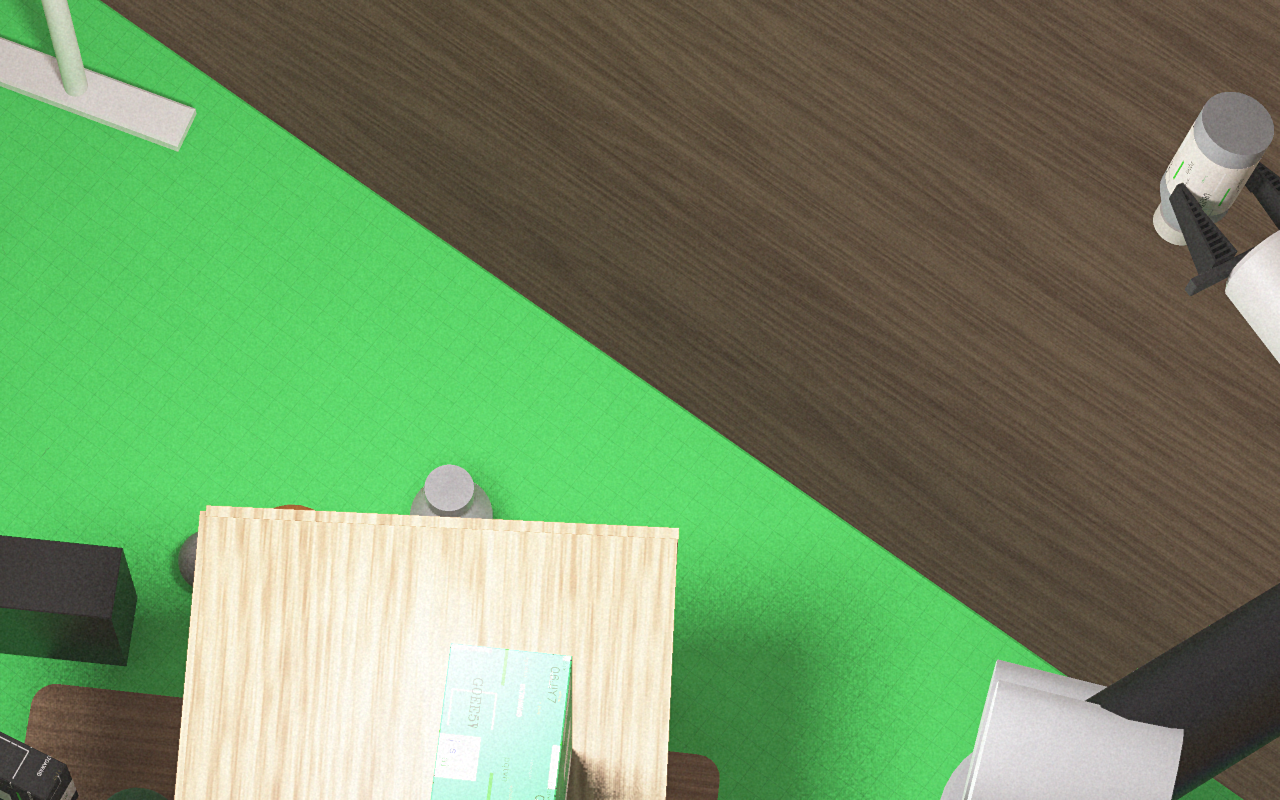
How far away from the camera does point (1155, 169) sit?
3.63 meters

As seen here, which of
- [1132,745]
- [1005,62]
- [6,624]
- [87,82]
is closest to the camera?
[1132,745]

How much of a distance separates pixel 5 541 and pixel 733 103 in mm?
1200

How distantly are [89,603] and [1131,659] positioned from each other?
1157 millimetres

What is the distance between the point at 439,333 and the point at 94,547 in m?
0.29

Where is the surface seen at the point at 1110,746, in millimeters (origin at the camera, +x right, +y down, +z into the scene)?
(252, 185, 2251)

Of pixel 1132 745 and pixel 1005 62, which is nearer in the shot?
pixel 1132 745

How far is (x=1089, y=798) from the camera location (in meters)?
2.24

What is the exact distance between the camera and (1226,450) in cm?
353.6

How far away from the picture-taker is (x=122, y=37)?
9.294 feet

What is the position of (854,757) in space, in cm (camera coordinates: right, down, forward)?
(13.5, 22.6, 265.7)

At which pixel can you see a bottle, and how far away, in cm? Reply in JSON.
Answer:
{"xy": [1215, 159], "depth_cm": 243.0}

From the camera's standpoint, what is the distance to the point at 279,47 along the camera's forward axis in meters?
3.66

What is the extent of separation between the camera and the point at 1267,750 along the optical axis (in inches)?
135.46

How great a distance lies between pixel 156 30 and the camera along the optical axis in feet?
12.02

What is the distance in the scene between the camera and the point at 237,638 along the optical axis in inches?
93.96

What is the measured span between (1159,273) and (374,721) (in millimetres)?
1390

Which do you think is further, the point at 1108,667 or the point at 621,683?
the point at 1108,667
